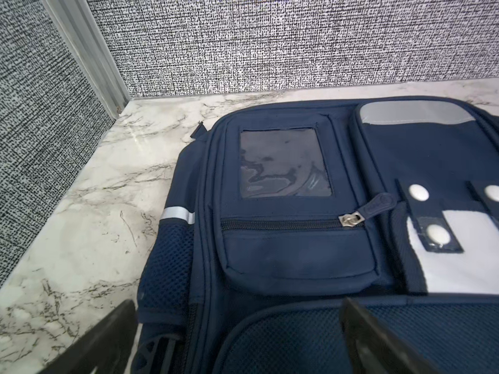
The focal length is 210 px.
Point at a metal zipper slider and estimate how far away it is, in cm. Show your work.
Location: (383, 201)
Edges: (340, 222), (395, 196)
Span in pixels = sqrt((395 - 340)**2 + (222 - 196)**2) = 61 px
Real span ~ 4.6 cm
Depth = focal length * real span / span in pixels = 210 * 4.6 / 61 = 15.8 cm
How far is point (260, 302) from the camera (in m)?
0.14
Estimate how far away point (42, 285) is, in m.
0.19
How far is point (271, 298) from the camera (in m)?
0.14
